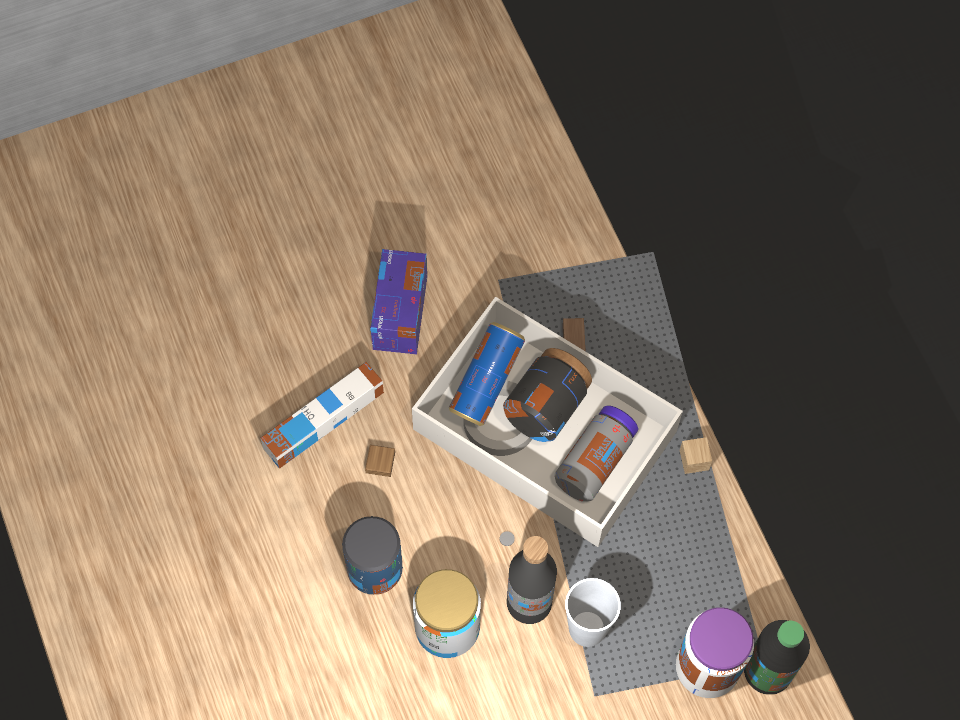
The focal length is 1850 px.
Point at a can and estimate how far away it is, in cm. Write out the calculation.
Position in the image: (487, 373)
Opposite edges: (465, 418), (509, 329)
Apparent size = sqrt((509 - 465)**2 + (418 - 329)**2) = 99 px
Physical size ~ 13.3 cm
Depth = focal length * physical size / apparent size = 1850 * 13.3 / 99 = 248.5 cm
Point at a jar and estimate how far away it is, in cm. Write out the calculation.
Position in the image: (447, 613)
Opposite edges: (414, 613), (479, 613)
Apparent size = 479 - 414 = 65 px
Physical size ~ 8.1 cm
Depth = focal length * physical size / apparent size = 1850 * 8.1 / 65 = 230.5 cm
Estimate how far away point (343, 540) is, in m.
2.350
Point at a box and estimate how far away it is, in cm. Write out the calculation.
Position in the image: (322, 415)
Opposite edges: (268, 454), (376, 375)
Apparent size = sqrt((376 - 268)**2 + (454 - 375)**2) = 134 px
Physical size ~ 18.2 cm
Depth = focal length * physical size / apparent size = 1850 * 18.2 / 134 = 251.3 cm
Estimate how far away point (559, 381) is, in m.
2.440
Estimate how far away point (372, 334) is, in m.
2.525
